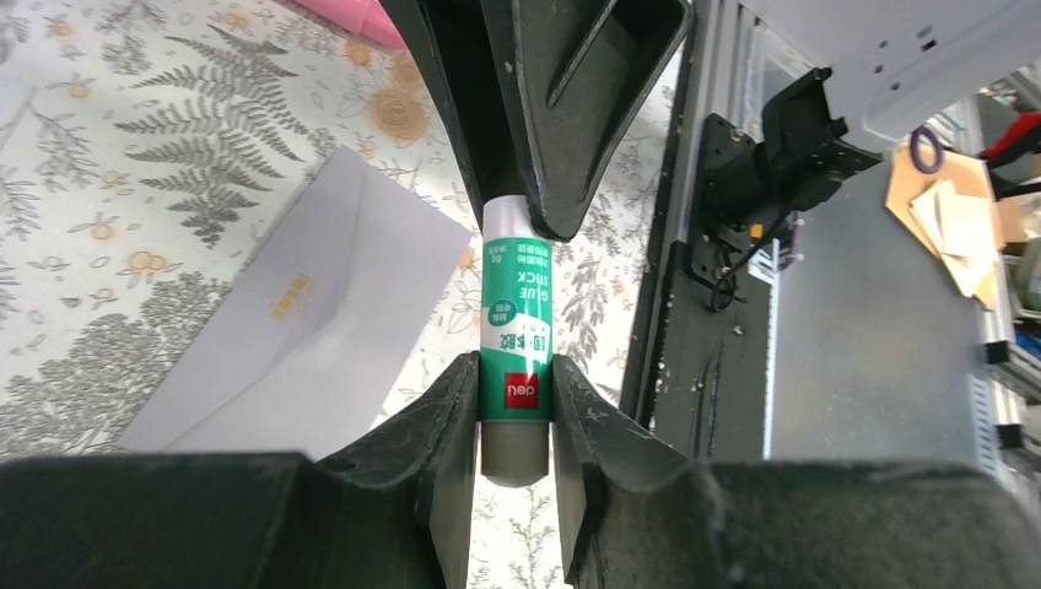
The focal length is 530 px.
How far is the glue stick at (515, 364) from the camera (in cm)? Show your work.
True span ≈ 7.5 cm
Edge pixels: (515, 195), (515, 486)
Span in pixels = 486 − 195 = 291 px
Depth = focal length × true span ÷ span in pixels = 530 × 7.5 ÷ 291 = 13.7 cm
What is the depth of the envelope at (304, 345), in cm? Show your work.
True span ≈ 10.9 cm
Edge pixels: (232, 292), (382, 403)
Span in pixels = √((382 − 232)² + (403 − 292)²) = 187 px
Depth = focal length × true span ÷ span in pixels = 530 × 10.9 ÷ 187 = 30.9 cm
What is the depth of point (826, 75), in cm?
39.0
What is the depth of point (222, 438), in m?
0.283
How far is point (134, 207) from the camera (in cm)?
29.7
